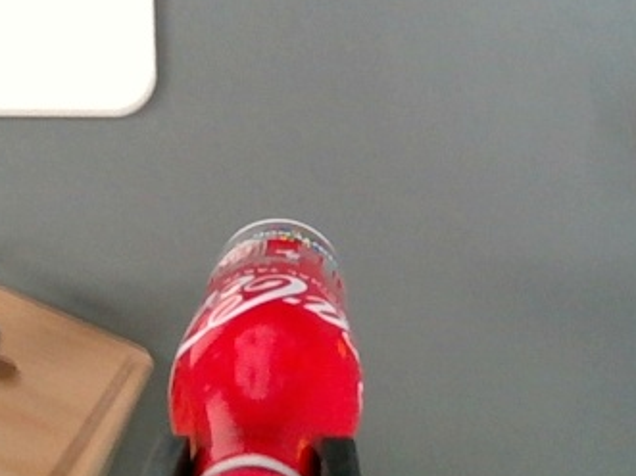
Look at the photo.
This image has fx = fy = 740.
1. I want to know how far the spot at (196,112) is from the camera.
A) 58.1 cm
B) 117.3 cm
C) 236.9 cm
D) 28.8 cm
A) 58.1 cm
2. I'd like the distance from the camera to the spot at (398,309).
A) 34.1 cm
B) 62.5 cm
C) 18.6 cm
B) 62.5 cm
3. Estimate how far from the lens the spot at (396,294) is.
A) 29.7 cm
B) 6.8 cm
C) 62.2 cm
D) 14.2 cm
C) 62.2 cm
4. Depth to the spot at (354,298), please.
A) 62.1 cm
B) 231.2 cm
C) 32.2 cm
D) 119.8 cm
A) 62.1 cm
